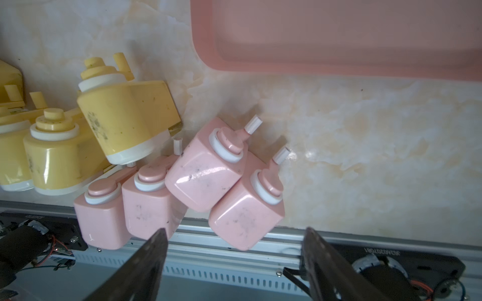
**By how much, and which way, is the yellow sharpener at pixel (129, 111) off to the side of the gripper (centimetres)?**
left 9.3 cm

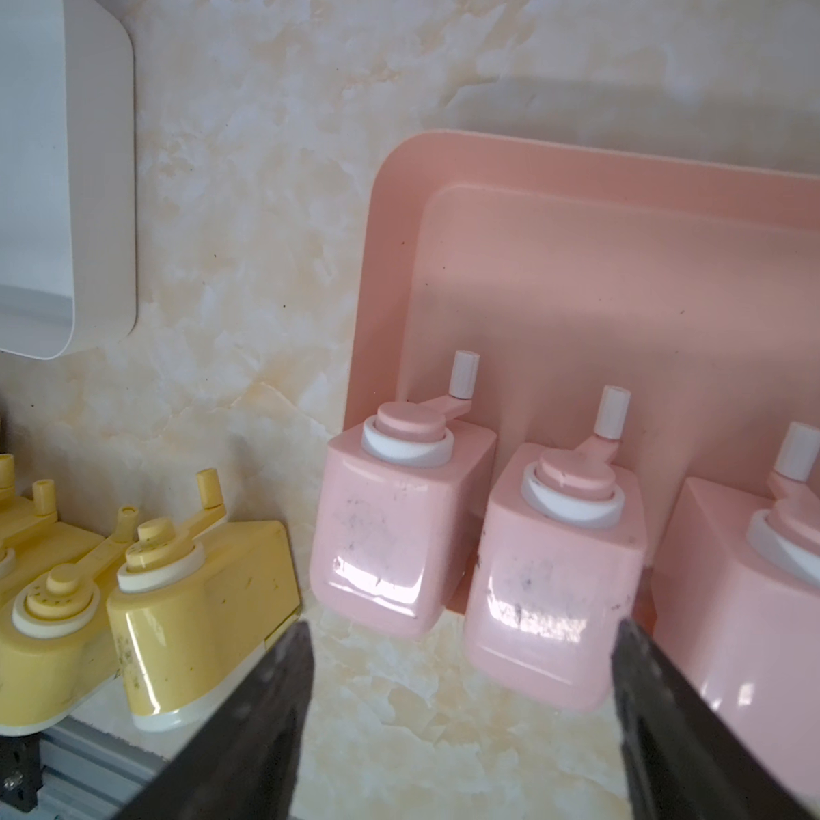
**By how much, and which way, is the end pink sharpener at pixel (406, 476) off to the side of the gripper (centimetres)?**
left 2.1 cm

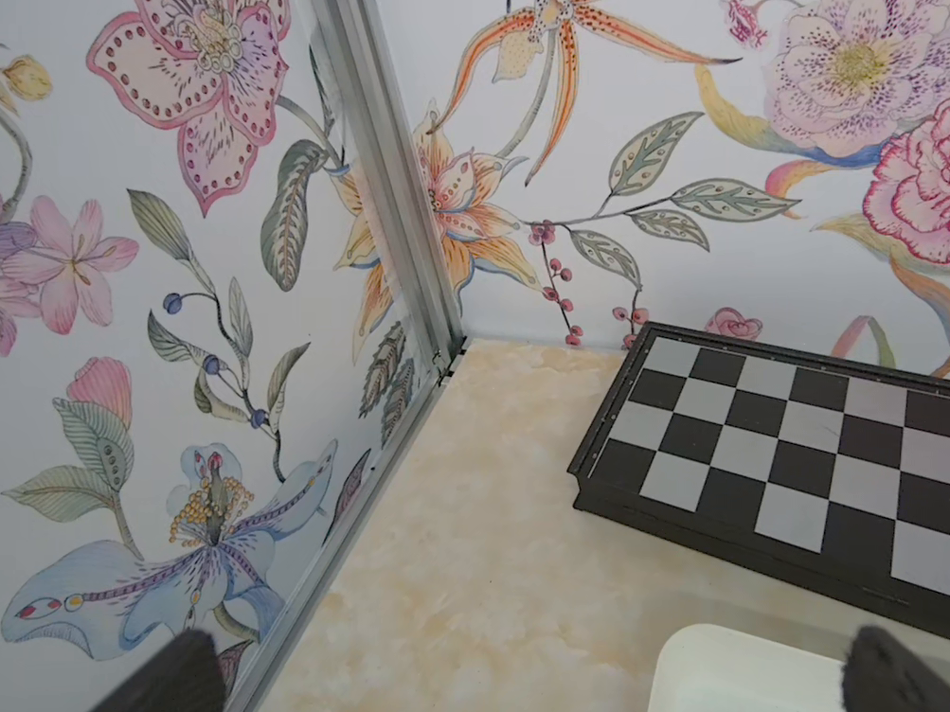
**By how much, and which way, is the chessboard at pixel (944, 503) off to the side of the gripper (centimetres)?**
right 23.6 cm

